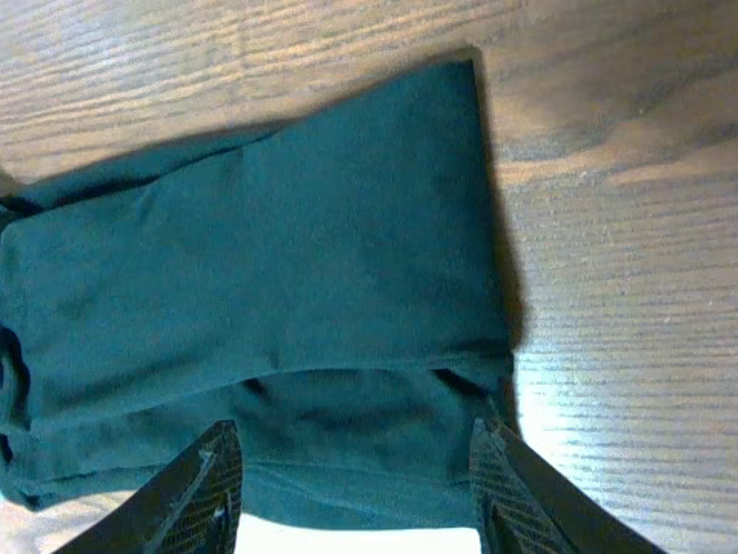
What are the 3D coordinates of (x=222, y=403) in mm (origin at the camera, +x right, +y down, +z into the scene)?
(-81, 70, 274)

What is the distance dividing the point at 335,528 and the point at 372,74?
9.07 inches

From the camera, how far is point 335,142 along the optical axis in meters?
0.24

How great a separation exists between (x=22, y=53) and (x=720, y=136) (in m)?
0.40

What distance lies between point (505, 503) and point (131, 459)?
288 mm

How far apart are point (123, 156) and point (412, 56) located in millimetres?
186

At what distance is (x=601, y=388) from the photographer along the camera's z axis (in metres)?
0.21

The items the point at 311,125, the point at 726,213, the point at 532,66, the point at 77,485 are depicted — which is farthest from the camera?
the point at 77,485

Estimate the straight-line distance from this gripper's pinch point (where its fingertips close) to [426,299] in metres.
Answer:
0.14

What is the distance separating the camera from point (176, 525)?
0.201ft

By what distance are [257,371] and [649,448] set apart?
18.1 cm

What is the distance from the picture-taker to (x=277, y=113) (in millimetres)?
256

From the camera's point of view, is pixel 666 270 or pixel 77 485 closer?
pixel 666 270

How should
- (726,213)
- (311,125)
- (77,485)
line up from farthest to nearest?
(77,485), (311,125), (726,213)

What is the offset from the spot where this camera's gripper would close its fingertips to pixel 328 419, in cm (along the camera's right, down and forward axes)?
(-1.7, 3.7, 15.6)

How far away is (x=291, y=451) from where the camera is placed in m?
0.25

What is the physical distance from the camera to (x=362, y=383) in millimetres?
246

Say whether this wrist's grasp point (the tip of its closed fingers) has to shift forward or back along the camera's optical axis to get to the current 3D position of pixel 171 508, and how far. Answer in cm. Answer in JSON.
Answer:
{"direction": "back", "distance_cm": 3.3}

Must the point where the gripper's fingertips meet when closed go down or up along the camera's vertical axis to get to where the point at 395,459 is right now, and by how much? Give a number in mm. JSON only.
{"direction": "down", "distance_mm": 50}

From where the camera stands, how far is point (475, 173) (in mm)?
219

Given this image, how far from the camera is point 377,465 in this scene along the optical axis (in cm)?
23.4

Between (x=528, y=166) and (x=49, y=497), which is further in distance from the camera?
(x=49, y=497)

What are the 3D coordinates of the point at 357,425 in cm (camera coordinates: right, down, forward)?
(-0.6, 7.2, 24.3)

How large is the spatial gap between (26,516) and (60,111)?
298 millimetres

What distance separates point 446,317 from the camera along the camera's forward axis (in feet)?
0.72

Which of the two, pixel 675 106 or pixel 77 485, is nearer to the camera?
pixel 675 106

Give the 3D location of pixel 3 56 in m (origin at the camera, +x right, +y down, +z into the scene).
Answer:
(-0.252, -0.152, 0.331)
